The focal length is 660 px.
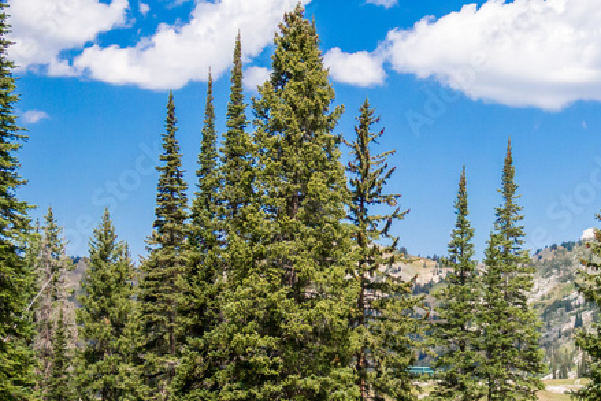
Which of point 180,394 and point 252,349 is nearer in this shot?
point 252,349

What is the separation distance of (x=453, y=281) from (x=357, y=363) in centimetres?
939

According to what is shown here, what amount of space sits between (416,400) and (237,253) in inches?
362

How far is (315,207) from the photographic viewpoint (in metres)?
22.7

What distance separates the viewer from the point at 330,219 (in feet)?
72.3

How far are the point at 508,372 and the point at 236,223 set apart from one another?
13772mm

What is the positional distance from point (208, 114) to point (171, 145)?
110 inches

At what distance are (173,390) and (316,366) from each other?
9.46 m

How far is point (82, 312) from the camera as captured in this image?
41625 millimetres

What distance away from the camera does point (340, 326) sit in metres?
21.4

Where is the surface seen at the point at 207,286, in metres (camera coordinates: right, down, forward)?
(-3.73, 3.70, 27.88)

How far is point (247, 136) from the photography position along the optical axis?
1024 inches

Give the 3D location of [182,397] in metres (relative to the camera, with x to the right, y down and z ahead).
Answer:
(-4.70, 8.15, 27.01)

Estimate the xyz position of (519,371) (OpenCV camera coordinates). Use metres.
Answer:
(10.13, 7.90, 28.51)

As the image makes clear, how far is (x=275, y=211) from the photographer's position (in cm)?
2240

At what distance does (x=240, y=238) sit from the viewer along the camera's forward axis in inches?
897

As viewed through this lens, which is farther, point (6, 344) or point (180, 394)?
point (180, 394)

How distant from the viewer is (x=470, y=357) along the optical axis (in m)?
28.4

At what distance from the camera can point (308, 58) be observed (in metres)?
23.9

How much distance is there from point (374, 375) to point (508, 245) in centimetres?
1089
